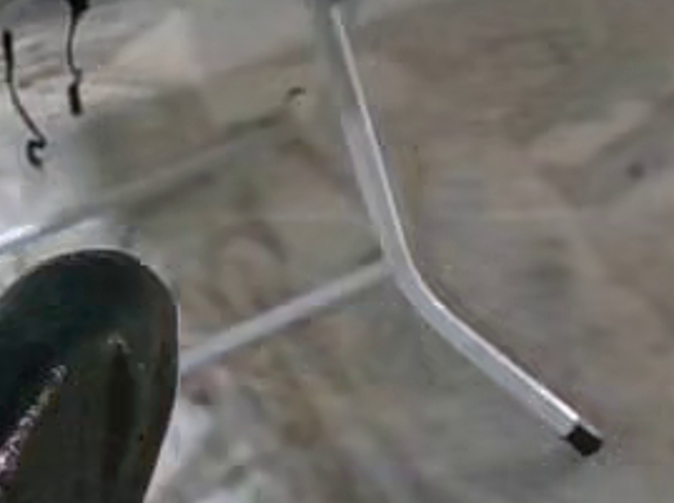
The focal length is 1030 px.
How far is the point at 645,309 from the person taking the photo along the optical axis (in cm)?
104.9

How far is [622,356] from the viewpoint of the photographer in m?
1.008

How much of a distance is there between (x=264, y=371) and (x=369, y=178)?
247 millimetres

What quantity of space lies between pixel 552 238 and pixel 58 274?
1.072 m

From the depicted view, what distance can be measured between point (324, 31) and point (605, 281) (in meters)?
0.442

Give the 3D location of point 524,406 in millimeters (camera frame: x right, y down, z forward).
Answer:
(182, 151, 967)

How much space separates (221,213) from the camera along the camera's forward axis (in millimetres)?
1181

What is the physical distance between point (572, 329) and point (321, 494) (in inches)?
12.42

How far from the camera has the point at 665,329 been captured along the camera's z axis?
1.031m

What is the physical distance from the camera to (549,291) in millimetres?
1073

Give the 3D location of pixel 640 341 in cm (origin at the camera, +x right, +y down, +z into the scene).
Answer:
(31.1, 9.3, 101.9)

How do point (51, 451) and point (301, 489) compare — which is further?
point (301, 489)

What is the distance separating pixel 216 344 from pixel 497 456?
0.289 m

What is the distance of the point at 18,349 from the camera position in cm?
7.7

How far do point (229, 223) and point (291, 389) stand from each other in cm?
25.1

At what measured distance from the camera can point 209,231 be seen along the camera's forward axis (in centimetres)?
116.2

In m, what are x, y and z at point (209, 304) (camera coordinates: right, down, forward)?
(-0.131, 0.057, 1.085)

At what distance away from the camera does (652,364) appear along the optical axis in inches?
39.39

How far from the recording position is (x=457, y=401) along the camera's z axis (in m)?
0.977
